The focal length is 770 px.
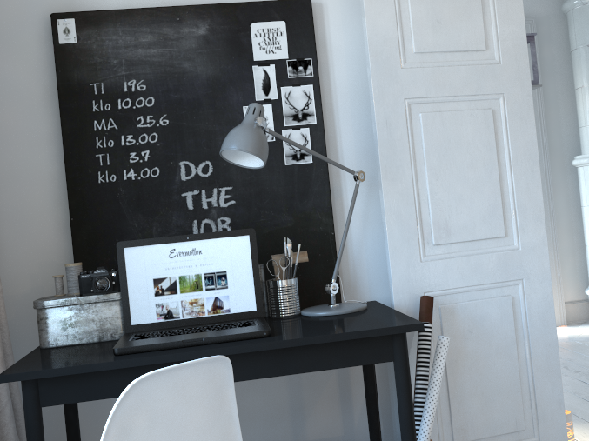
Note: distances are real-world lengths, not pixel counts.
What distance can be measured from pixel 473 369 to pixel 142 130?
1.51m

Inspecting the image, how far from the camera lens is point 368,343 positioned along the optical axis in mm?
2228

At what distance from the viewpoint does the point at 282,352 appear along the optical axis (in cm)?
220

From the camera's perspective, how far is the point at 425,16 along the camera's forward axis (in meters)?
2.85

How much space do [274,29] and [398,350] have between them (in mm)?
1321

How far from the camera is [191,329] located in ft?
8.00

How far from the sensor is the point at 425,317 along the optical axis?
2.74m

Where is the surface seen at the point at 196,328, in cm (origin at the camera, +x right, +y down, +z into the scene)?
(-31, 34, 244)

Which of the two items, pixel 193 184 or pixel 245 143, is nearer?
pixel 245 143

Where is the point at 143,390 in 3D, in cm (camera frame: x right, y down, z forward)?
(-30, 34, 156)

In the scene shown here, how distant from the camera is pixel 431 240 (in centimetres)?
285

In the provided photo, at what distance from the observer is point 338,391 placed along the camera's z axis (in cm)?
295

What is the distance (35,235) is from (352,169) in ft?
3.92

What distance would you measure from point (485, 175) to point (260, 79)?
3.02 ft

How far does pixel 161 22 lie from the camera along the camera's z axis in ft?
9.28

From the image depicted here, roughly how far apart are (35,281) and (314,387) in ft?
3.60

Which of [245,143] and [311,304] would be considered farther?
[311,304]

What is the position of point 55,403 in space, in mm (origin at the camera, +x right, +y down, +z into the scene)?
(-649, 496, 2134)

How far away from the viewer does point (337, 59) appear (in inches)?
116

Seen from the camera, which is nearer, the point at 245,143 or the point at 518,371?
the point at 245,143

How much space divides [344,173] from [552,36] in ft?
13.2
